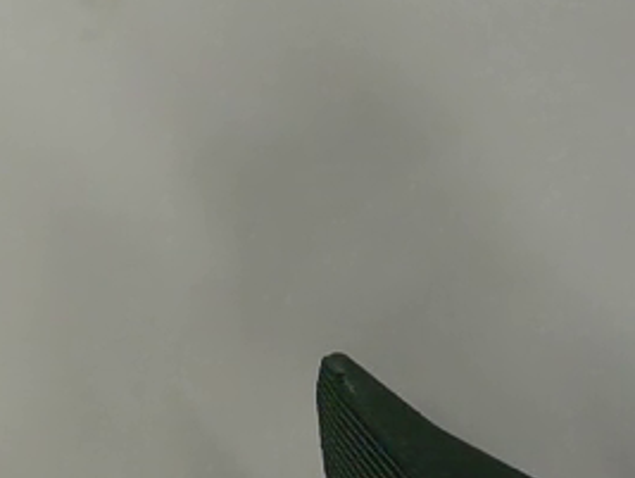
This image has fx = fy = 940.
the surface at x=36, y=196 camera distance (cm) ... 24.9
the surface at x=179, y=177 z distance from camera (cm) ... 24.1
distance camera to the surface at x=538, y=310 (cm) ... 22.7
the surface at x=127, y=215 z distance from camera (cm) ... 24.4
